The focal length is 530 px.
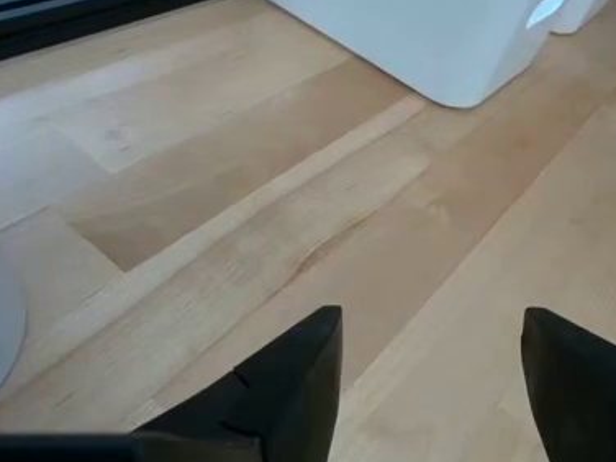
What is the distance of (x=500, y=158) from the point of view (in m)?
0.293

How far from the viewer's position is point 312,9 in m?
0.345

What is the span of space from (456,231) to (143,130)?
0.157 meters

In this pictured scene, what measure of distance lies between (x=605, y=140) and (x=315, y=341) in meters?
0.315

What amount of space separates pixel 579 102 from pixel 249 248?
10.43 inches

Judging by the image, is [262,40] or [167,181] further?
[262,40]

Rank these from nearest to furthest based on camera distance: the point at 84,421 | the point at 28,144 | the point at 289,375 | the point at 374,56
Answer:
the point at 289,375
the point at 84,421
the point at 28,144
the point at 374,56

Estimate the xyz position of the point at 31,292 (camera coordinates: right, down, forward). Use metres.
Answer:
(-0.096, 0.022, 0.201)

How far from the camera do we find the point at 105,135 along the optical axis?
0.858ft

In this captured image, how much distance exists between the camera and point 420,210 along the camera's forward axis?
10.08 inches

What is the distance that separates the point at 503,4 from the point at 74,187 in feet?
0.720

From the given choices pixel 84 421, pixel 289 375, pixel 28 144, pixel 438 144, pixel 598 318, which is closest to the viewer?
pixel 289 375

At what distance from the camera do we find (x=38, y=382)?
180mm

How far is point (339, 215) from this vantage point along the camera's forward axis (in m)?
0.246

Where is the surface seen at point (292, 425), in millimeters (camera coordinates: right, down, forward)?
(-2, 26, 71)

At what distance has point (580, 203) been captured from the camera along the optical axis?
0.277m

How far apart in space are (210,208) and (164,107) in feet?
0.241

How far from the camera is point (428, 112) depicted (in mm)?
312

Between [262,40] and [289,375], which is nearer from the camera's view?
[289,375]

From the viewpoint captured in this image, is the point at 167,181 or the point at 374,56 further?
the point at 374,56

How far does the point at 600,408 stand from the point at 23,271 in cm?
19.9

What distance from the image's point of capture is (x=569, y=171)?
0.967 feet

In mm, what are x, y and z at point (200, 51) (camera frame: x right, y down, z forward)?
(-60, -103, 319)
